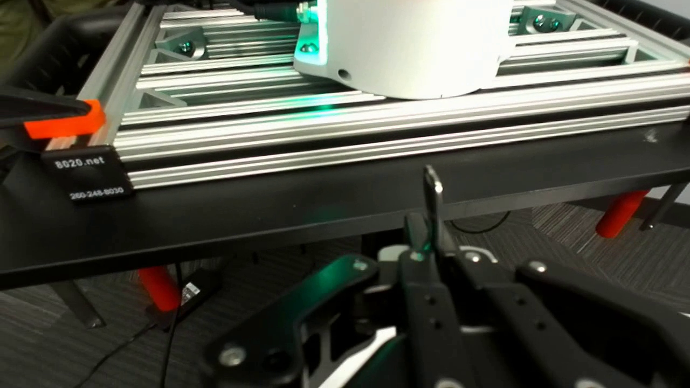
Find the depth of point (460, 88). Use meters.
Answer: 0.279
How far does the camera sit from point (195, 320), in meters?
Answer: 1.123
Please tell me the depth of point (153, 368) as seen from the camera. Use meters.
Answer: 1.058
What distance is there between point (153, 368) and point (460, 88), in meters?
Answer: 1.121
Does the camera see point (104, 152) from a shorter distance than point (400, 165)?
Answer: Yes.
